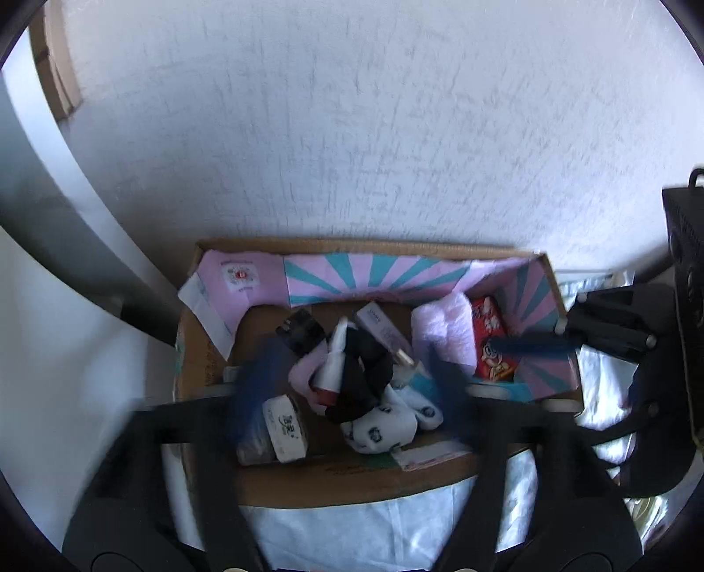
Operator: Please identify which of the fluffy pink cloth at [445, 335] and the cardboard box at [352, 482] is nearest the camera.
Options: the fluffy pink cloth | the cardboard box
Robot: the cardboard box
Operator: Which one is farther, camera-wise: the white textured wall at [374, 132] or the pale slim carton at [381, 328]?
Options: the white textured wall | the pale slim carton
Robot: the pale slim carton
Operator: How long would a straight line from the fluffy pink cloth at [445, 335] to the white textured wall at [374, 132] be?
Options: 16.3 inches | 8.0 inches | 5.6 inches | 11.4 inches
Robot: 5.6 inches
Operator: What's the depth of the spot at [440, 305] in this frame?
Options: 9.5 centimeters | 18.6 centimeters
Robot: 18.6 centimeters
